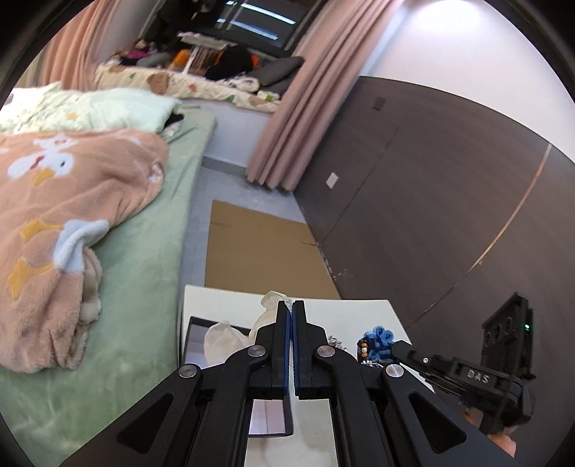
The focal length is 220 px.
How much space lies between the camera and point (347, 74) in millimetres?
1140

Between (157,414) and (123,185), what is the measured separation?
417 mm

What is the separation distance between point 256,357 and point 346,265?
1113 mm

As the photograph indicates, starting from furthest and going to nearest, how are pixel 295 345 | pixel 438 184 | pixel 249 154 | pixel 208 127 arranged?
pixel 249 154, pixel 208 127, pixel 438 184, pixel 295 345

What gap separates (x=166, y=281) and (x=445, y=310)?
821 mm

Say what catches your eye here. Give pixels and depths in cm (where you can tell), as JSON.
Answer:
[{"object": "dark panelled wall", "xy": [431, 186], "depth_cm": 74.9}, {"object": "pink curtain", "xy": [298, 108], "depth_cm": 126.0}, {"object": "green sheet", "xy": [143, 287], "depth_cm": 25.0}, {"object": "cream cloth pouch", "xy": [268, 311]}, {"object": "peach blanket", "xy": [71, 200]}]

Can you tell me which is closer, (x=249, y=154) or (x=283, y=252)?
(x=283, y=252)

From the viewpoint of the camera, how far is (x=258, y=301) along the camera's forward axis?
0.330 m

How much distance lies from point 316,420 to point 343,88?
1.708 metres

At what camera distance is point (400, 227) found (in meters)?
0.877

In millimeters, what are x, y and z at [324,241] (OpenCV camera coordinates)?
(219, -53, 1348)

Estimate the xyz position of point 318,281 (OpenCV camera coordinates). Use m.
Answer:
(0.159, 0.167, 1.157)

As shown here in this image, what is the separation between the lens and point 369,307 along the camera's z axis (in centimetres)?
44.0

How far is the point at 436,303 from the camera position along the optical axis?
26.02 inches

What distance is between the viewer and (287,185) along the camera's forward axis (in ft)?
5.604

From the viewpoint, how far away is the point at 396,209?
0.908 m

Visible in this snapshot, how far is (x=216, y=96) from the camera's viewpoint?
3.902 feet

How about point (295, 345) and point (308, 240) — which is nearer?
point (295, 345)
